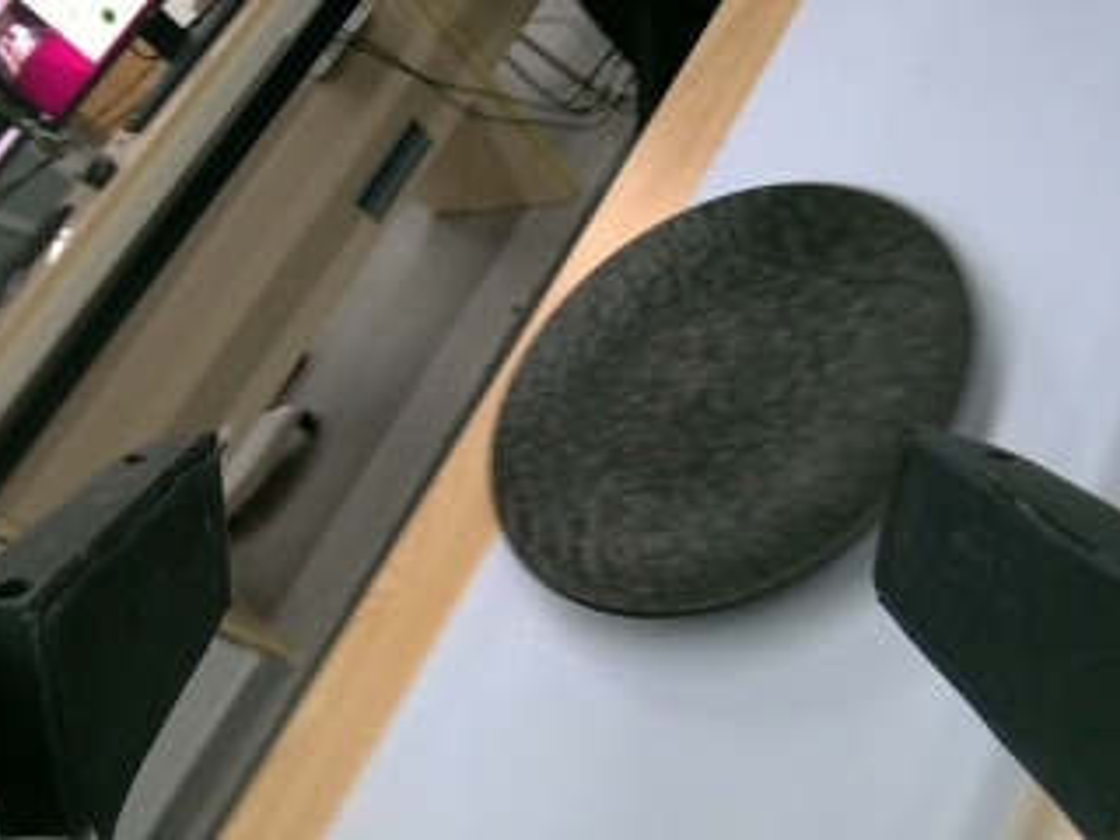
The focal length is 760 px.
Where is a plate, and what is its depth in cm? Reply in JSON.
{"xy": [733, 397], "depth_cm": 31.1}
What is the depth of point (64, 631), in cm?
6.3
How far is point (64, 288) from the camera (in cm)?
106.9
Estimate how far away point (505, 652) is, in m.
0.330
